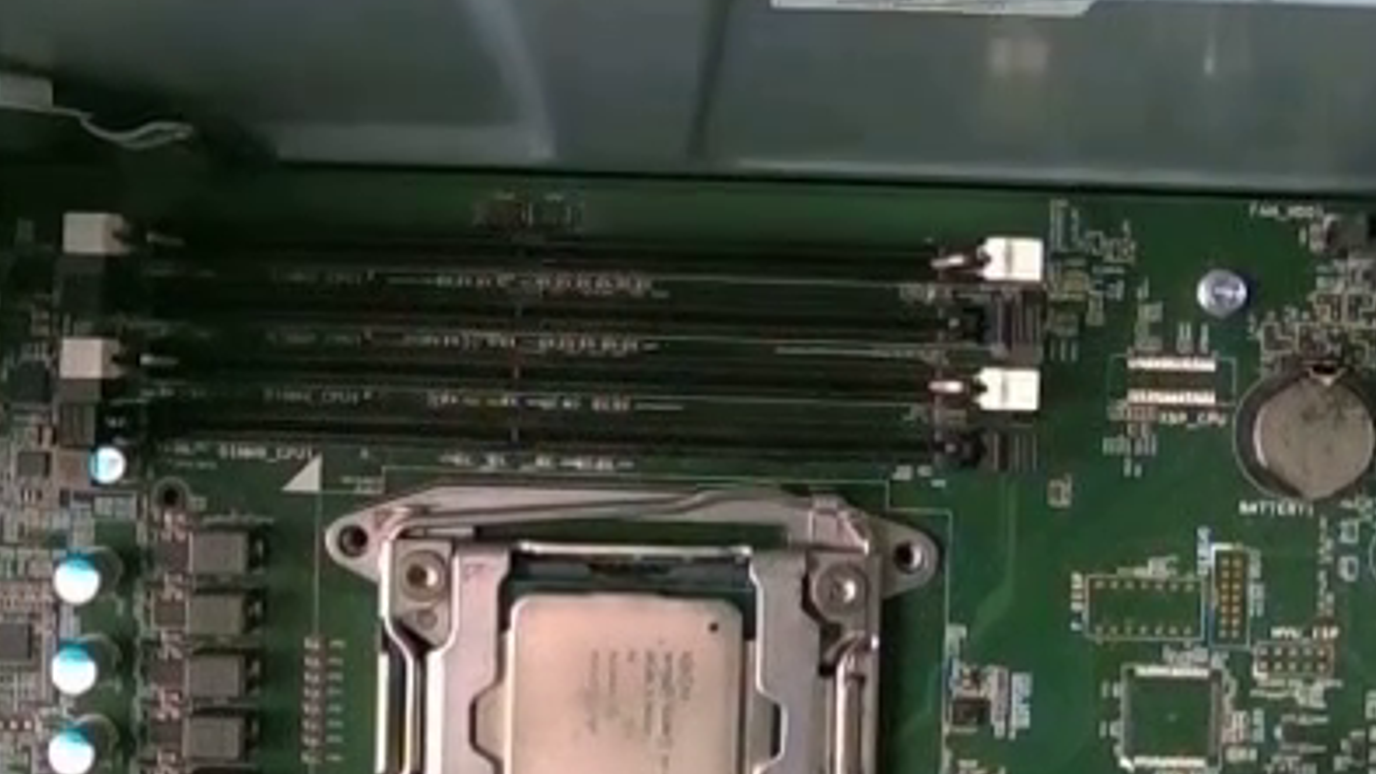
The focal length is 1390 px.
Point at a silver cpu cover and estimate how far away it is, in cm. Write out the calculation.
Position in the image: (582, 712)
Opposite edges: (383, 707), (873, 718)
Size in pixels = sqrt((873 - 383)^2 + (718 - 707)^2) = 490 px
Actual size: about 8.2 cm
Distance = focal length * actual size / size in pixels = 1390 * 8.2 / 490 = 23.3 cm
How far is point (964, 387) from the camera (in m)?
0.23
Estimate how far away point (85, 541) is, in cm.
23.7
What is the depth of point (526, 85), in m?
0.18
